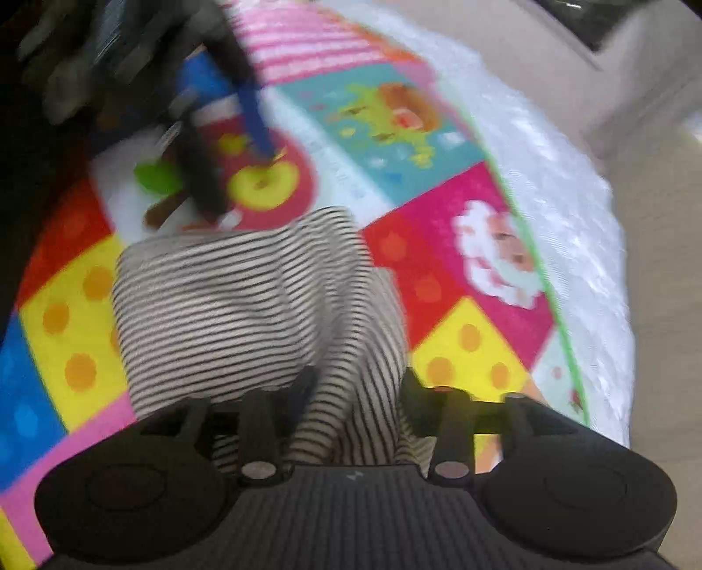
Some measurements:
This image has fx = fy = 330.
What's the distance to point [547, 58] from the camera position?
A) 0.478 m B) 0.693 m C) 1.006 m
C) 1.006 m
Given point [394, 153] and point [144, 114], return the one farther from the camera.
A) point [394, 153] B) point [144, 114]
A) point [394, 153]
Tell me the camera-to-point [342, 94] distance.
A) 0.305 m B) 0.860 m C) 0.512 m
A) 0.305 m
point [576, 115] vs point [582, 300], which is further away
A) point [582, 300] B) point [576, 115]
B) point [576, 115]
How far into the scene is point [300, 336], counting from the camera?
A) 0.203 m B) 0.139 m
B) 0.139 m
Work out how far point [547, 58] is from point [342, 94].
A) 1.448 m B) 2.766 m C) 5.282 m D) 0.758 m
A) 1.448 m
